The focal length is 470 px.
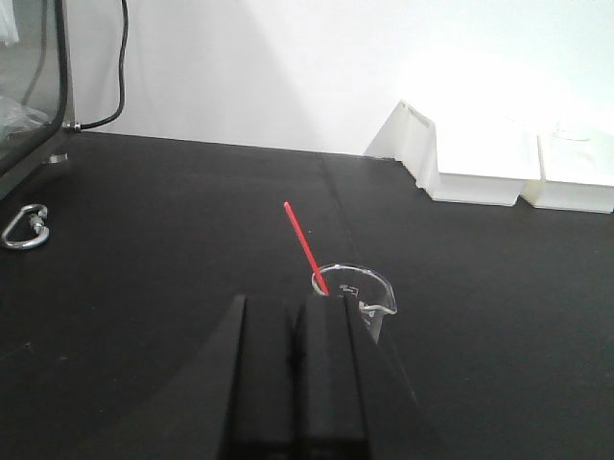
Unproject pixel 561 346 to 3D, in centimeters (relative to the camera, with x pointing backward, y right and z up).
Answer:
(-41.9, 23.2, -12.0)

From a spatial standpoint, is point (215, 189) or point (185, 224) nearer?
point (185, 224)

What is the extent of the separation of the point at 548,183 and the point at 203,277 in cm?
52.6

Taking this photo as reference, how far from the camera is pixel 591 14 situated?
0.821 metres

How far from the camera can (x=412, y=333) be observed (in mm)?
411

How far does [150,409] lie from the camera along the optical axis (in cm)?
7.0

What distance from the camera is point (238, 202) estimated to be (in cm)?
62.5

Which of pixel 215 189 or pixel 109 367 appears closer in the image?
pixel 109 367

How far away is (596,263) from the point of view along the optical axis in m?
0.578

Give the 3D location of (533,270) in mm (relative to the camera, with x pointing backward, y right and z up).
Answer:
(-544, 270, -70)

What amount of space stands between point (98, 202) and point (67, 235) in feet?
0.290

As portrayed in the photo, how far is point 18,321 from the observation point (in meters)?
0.365

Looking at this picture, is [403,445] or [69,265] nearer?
[403,445]

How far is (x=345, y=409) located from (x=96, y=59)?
2.750 feet

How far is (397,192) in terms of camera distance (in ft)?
2.386

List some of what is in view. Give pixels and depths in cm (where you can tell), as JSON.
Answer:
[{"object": "black cable", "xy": [121, 65]}, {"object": "clear spouted glass beaker", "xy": [357, 291]}, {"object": "red plastic spoon", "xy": [306, 248]}, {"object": "silver metal carabiner", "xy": [23, 227], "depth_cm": 49.3}]

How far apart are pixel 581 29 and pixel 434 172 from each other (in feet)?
1.350

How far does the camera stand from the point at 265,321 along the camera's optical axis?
100mm
